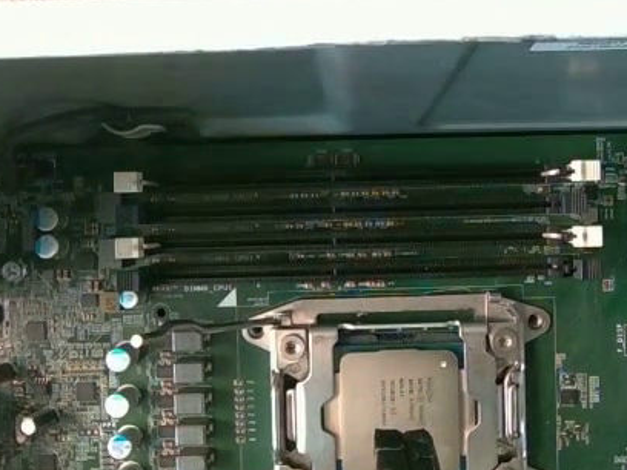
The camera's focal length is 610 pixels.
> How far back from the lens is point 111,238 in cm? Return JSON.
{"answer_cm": 20.9}
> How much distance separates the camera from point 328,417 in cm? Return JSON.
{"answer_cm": 20.1}
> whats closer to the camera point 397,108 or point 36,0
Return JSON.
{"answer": "point 36,0"}
